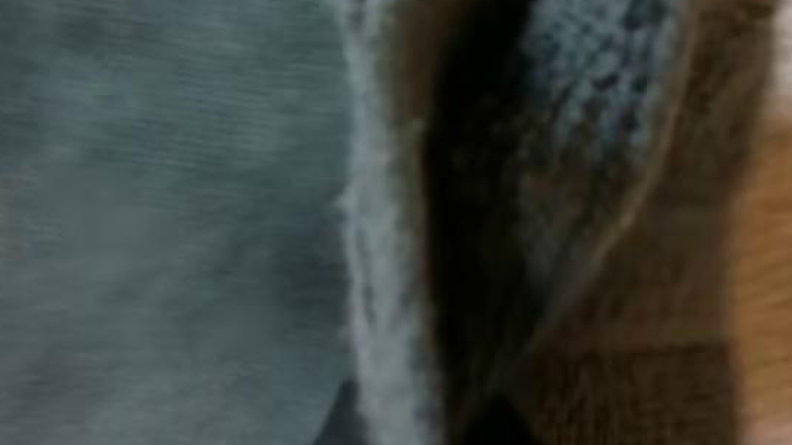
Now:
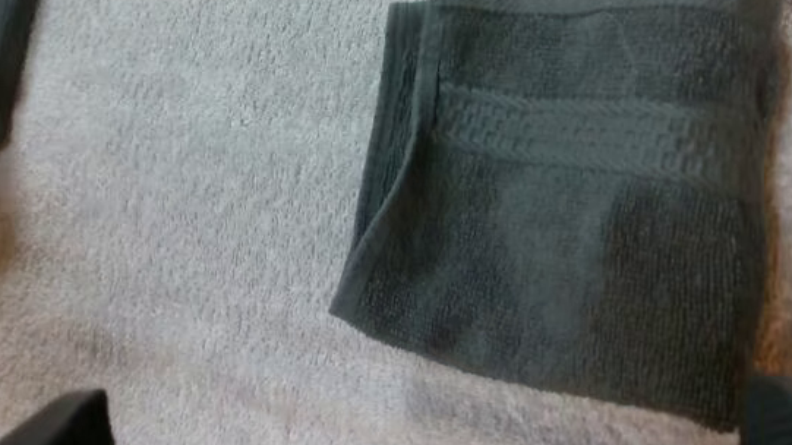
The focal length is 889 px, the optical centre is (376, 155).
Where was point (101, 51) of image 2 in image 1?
out of view
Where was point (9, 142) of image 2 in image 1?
out of view
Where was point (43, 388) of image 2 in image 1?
out of view
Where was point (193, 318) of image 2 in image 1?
out of view
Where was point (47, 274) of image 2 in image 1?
out of view
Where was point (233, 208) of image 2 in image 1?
out of view
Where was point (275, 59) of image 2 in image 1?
out of view
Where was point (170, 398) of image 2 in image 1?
out of view
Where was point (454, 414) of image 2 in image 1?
out of view
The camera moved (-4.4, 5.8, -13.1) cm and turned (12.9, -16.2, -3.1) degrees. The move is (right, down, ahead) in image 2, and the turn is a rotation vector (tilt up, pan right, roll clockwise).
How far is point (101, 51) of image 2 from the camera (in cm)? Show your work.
Match in image 1: out of view, so can't triangulate
Depth ≈ 46.8 cm
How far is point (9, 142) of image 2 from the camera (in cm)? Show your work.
Match in image 1: out of view, so can't triangulate
Depth ≈ 48.4 cm
